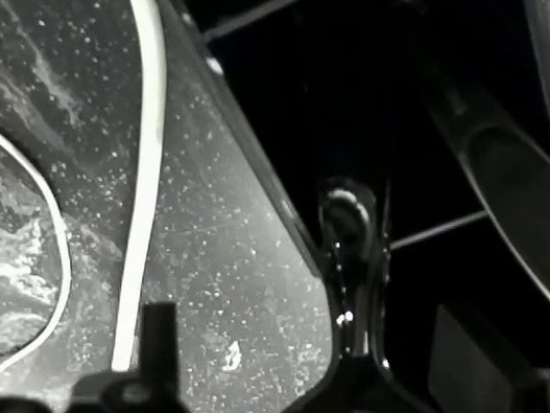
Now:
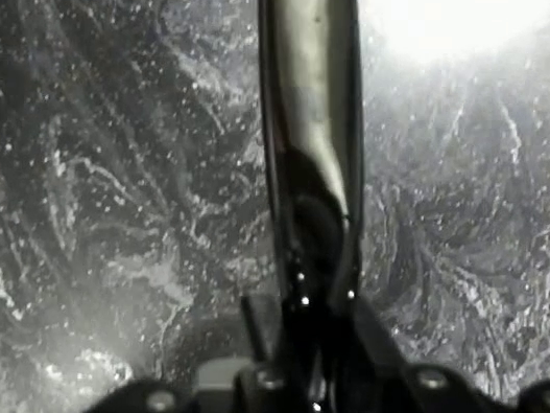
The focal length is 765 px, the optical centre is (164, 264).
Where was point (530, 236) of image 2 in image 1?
out of view
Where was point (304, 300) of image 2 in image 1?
moved
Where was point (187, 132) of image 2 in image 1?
out of view
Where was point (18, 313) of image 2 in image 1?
hidden
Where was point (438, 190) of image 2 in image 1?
out of view
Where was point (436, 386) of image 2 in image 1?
on the gripper
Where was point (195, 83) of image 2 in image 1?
out of view
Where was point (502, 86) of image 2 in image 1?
out of view
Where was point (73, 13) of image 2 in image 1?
out of view
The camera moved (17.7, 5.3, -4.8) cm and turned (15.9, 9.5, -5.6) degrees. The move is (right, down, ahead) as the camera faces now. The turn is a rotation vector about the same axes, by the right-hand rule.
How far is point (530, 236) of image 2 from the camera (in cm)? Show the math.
In image 1: out of view, so can't triangulate
Estimated depth ≈ 38.3 cm
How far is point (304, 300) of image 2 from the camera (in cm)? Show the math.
In image 1: it moved, so can't triangulate
Estimated depth ≈ 15.9 cm
